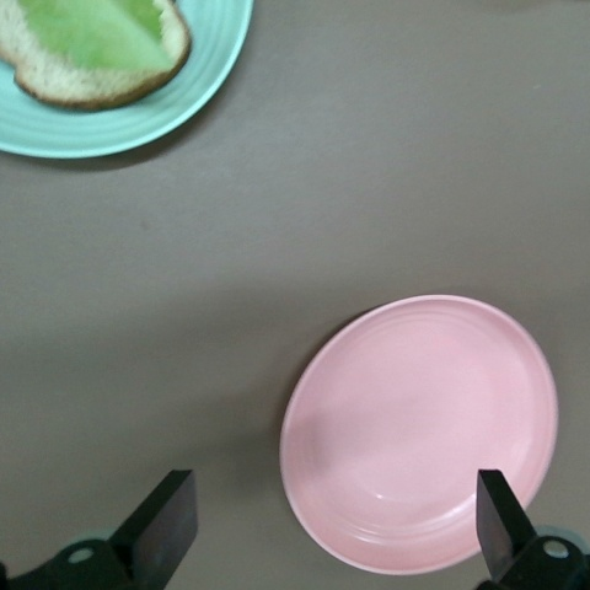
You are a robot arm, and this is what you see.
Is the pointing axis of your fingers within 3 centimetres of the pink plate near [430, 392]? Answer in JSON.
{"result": false}
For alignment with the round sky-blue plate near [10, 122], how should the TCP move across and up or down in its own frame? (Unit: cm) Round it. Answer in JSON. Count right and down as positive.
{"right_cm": -17, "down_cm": -15}
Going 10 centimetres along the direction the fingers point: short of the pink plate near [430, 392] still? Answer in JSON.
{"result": true}
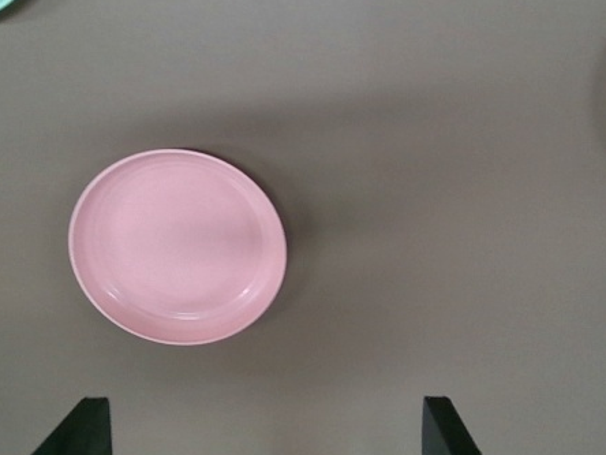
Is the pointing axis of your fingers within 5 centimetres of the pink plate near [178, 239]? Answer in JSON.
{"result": false}
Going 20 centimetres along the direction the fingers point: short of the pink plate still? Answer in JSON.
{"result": true}
